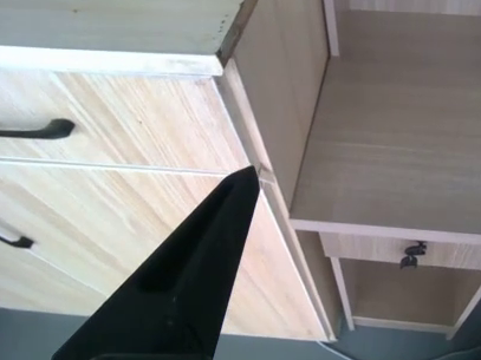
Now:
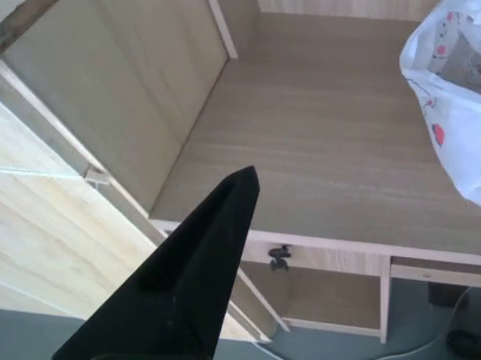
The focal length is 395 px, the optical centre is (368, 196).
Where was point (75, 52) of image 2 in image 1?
[263, 49]
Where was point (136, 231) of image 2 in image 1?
[277, 231]
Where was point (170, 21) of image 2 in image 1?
[305, 18]
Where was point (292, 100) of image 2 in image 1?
[405, 97]
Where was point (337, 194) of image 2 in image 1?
[474, 190]
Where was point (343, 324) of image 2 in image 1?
[414, 321]
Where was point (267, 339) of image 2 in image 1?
[334, 338]
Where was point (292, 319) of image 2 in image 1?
[361, 317]
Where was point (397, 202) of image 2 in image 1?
out of view
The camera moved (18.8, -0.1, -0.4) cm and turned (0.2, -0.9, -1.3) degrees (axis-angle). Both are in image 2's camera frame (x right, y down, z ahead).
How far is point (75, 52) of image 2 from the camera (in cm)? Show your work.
In image 1: (263, 49)
Lens distortion: small
Without the rotation = (263, 49) rotated by (-0.2, 0.9, 1.3) degrees = (273, 49)
Disparity in x = 273 - 75 = 198 px
Pixels from centre = 273 - 368 = -95 px
Depth = (focal length * move right - pixels from centre * move ahead) / disparity = (395 * 18.8 - (-95) * (-0.4)) / 198 = (7426 - 38) / 198 = 7388 / 198 = 37.3 cm
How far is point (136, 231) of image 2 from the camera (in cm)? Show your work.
In image 1: (277, 231)
Lens distortion: small
Without the rotation = (277, 231) rotated by (-0.2, 0.9, 1.3) degrees = (283, 230)
Disparity in x = 283 - 136 = 147 px
Pixels from centre = 283 - 368 = -85 px
Depth = (focal length * move right - pixels from centre * move ahead) / disparity = (395 * 18.8 - (-85) * (-0.4)) / 147 = (7426 - 34) / 147 = 7392 / 147 = 50.3 cm
